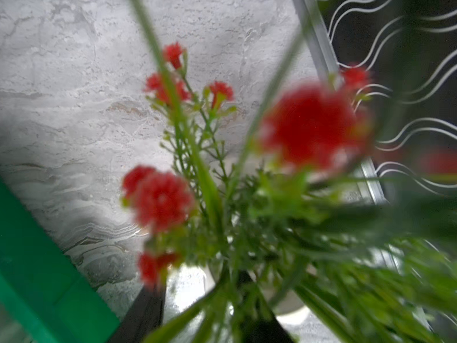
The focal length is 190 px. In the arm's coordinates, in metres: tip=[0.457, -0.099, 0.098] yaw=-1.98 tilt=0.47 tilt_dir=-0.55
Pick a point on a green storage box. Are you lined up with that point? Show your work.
Green storage box: at (21, 284)
Spot straight below the gripper: (195, 226)
Offset right in the picture: about -0.109 m
Offset up in the picture: about -0.018 m
Picture right, in the arm's axes = (cos(yaw), sin(yaw)) = (cos(-1.98), sin(-1.98)) = (-0.398, -0.917)
Picture up, in the arm's axes = (-sin(yaw), cos(yaw)) = (0.917, -0.398)
Move = offset right * picture right + offset up * picture up = -0.109 * (-0.398, -0.917) + (-0.018) * (0.917, -0.398) = (0.027, 0.107) m
New position = tip + move = (0.457, -0.099) + (0.027, 0.107) = (0.484, 0.008) m
Length of the move = sqrt(0.027^2 + 0.107^2) = 0.110 m
Lined up (within 0.02 m)? 0.110 >= 0.02, so no
